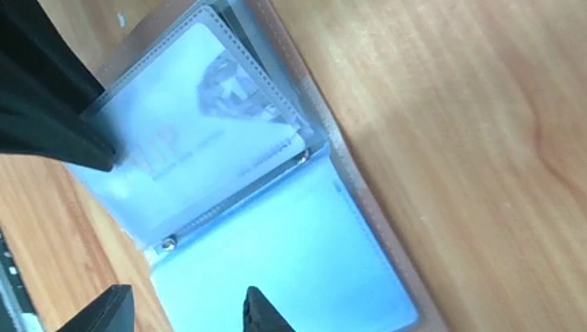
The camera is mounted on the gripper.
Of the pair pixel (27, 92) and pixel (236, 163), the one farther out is pixel (236, 163).
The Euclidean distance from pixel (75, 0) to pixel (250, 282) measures 14.9 cm.
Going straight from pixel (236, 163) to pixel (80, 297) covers 12.7 cm.
